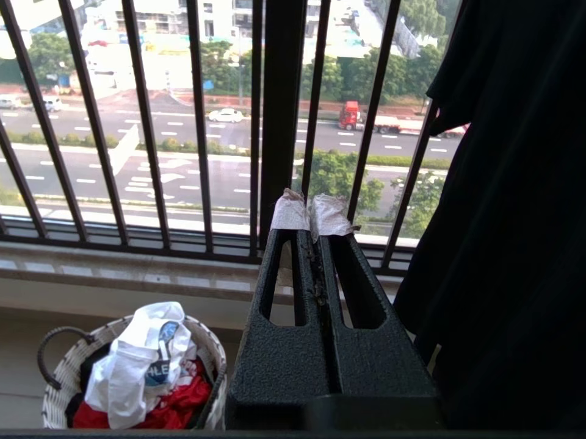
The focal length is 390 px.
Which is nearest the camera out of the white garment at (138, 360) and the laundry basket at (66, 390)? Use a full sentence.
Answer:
Out of the white garment at (138, 360) and the laundry basket at (66, 390), closest to the camera is the white garment.
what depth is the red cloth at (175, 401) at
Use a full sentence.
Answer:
Measured from the camera, the red cloth at (175, 401) is 77.8 centimetres away.
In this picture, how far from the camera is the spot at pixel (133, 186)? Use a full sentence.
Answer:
The image puts the spot at pixel (133, 186) at a depth of 107.2 centimetres.
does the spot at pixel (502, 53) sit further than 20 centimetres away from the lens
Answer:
Yes.
